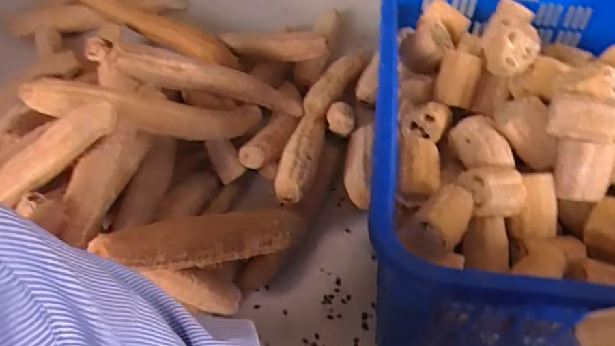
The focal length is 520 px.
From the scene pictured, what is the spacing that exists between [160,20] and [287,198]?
0.751 m

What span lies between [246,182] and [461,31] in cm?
55.9

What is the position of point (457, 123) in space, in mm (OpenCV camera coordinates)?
(248, -81, 848)

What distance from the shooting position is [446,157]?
0.873m

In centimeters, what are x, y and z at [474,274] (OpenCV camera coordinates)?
(19.3, 11.7, 59.0)

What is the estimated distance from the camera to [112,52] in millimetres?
981

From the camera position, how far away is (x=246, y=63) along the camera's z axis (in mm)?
1388

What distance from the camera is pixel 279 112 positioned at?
3.989 feet

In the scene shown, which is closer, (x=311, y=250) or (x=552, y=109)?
(x=552, y=109)

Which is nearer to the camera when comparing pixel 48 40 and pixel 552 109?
pixel 552 109

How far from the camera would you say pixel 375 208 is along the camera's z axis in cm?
67.2

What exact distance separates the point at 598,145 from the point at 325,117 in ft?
1.958

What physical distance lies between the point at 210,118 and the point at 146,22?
0.604 metres

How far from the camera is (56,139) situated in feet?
2.646

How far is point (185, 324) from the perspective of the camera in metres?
0.330

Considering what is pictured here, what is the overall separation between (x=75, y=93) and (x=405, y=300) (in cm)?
61.6

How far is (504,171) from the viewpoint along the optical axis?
757mm

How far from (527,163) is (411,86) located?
0.238 meters

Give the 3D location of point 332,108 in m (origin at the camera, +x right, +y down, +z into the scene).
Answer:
(0.058, -0.145, 1.174)

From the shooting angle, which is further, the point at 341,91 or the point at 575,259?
the point at 341,91

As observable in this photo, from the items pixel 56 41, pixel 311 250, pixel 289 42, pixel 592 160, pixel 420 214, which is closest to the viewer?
pixel 420 214

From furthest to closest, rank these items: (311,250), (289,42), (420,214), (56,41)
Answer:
(56,41)
(289,42)
(311,250)
(420,214)

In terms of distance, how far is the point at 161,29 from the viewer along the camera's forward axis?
146.6 centimetres
